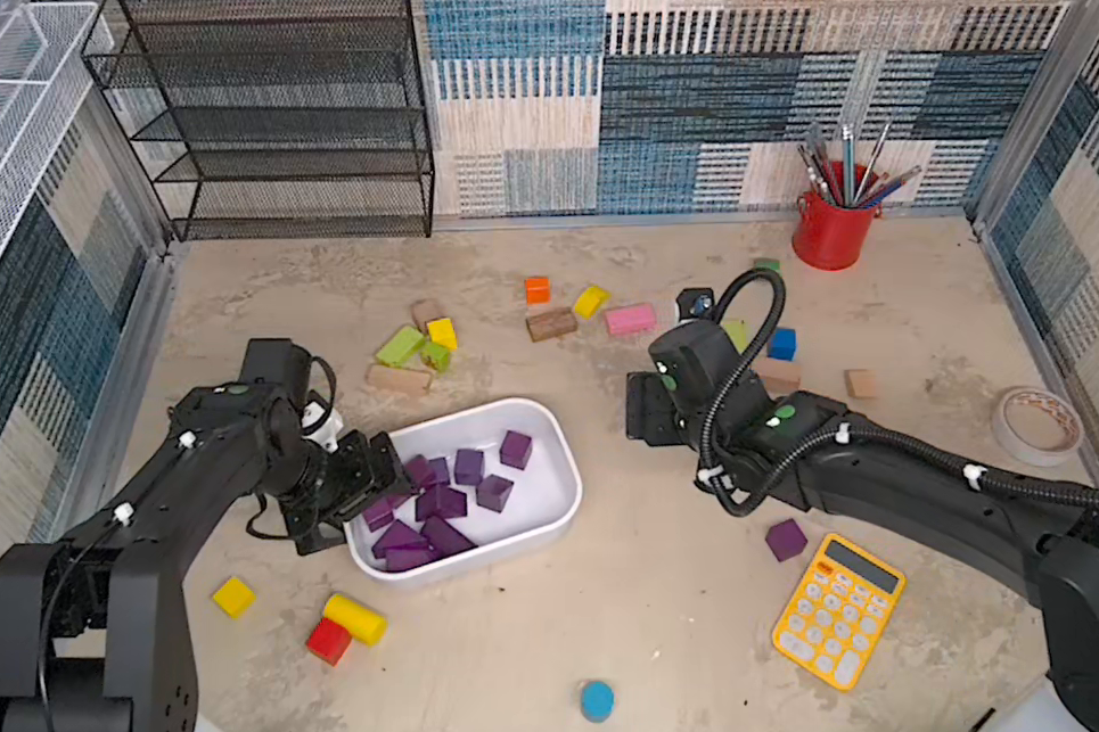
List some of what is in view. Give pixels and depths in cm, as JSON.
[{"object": "red pen cup", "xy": [826, 236], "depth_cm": 115.9}, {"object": "purple cube by calculator", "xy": [787, 540], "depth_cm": 91.4}, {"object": "yellow calculator", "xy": [841, 613], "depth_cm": 86.8}, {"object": "roll of tape", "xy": [1020, 450], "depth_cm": 97.8}, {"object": "yellow small cube", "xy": [235, 597], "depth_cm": 89.0}, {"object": "yellow cylinder block", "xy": [360, 622], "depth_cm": 86.0}]
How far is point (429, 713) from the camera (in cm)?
82.6
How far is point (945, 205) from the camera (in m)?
1.27
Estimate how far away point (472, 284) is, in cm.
117.0
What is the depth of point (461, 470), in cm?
96.1
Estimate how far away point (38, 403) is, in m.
0.98
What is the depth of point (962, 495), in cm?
52.4
